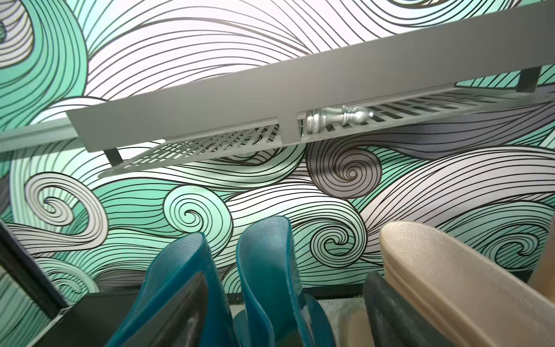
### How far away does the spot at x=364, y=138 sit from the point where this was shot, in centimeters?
32.4 centimeters

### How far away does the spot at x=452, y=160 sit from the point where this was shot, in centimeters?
32.4 centimeters

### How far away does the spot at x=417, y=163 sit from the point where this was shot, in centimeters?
33.1 centimeters

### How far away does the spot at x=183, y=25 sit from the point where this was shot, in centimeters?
27.4 centimeters

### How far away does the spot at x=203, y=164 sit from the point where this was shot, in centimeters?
36.0 centimeters

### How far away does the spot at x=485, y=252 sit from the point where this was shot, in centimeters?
37.3 centimeters

